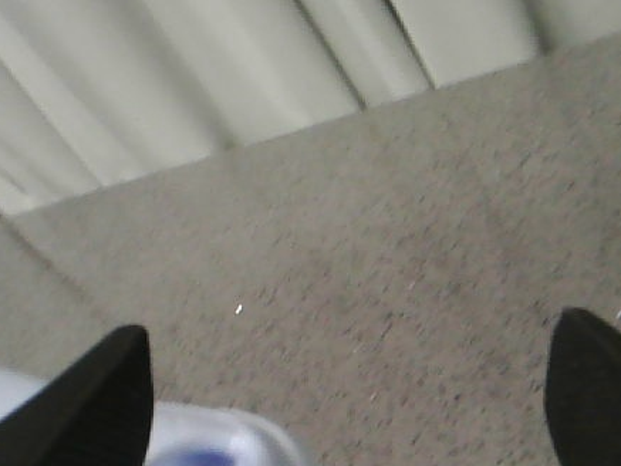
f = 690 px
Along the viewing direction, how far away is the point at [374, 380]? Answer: 397 millimetres
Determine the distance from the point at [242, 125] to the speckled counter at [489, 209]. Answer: 377 millimetres
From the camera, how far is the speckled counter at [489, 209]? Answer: 448 millimetres
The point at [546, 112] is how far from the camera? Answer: 488 millimetres
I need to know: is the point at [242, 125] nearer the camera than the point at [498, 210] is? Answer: no
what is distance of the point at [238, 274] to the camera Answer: 560 millimetres
